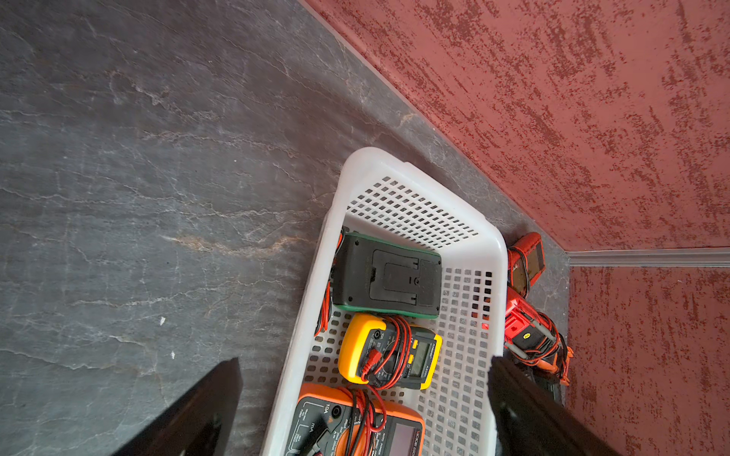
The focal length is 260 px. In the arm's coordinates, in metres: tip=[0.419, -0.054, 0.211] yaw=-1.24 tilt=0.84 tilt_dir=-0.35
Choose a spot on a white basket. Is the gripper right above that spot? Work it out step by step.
White basket: at (312, 315)
Spot straight below the gripper: (248, 307)
Error right in the picture ≈ 0.021 m
Error up in the picture ≈ 0.005 m, after correcting for the viewing angle (in raw pixels, the point is below the landing spot)
Picture right, in the arm's axes = (cos(yaw), sin(yaw)) = (cos(-1.24), sin(-1.24)) = (0.325, -0.946)
Picture up, in the arm's axes = (-sin(yaw), cos(yaw)) = (0.946, 0.325)
Move = error right × picture right + error up × picture up = 0.021 × (0.325, -0.946) + 0.005 × (0.946, 0.325) = (0.012, -0.018) m
Target = tip + move = (0.419, -0.054) + (0.012, -0.018) = (0.431, -0.072) m
Distance to move = √(0.012² + (-0.018)²) = 0.022 m
Lined up (within 0.02 m)? 0.022 ≥ 0.02, so no
